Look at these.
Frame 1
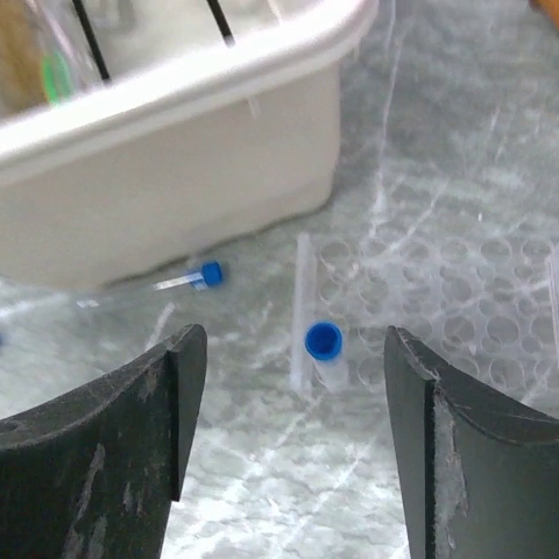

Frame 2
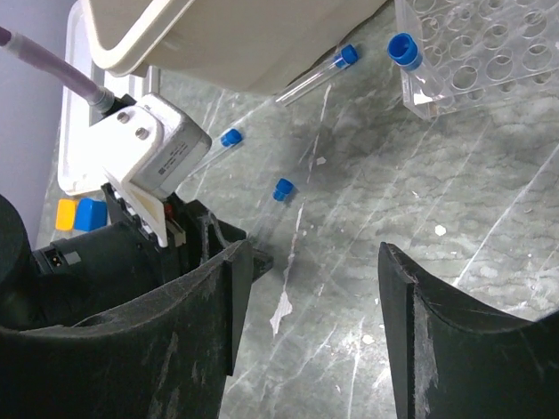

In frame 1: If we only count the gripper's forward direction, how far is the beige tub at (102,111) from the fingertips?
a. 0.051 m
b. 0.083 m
a.
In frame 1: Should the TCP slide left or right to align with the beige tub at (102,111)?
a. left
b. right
a.
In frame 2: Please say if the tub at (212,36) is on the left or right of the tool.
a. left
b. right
a.
